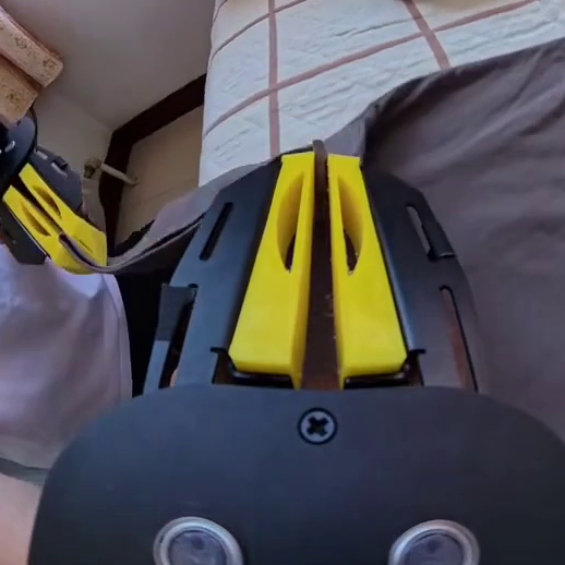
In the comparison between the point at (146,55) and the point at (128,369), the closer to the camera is the point at (128,369).
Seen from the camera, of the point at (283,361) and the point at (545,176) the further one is the point at (545,176).
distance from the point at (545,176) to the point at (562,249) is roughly 5.7 centimeters
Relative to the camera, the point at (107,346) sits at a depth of 41.7 centimeters.
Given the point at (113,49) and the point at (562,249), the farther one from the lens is the point at (113,49).
